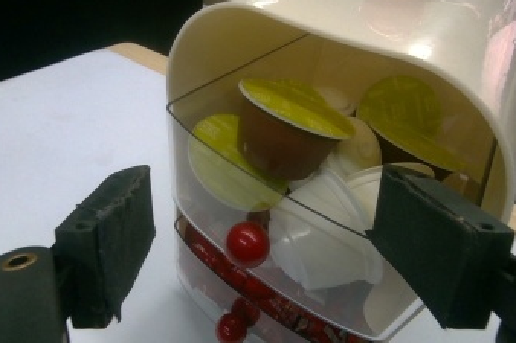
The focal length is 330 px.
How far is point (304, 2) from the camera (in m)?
0.11
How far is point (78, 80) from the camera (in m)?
0.46
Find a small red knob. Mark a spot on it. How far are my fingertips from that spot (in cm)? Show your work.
Where the fingertips would meet: pixel (259, 182), depth ≈ 11.2 cm
Small red knob: pixel (246, 244), depth ≈ 13.1 cm
Ahead = object depth − fingertip depth = 13.1 − 11.2 = 1.9 cm
Right of the fingertips ≈ -0.3 cm
Down from the fingertips ≈ 2.6 cm
Straight-line distance = √(ahead² + right² + down²) = √(1.9² + (-0.3)² + 2.6²) = 3.2 cm
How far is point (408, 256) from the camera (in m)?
0.08
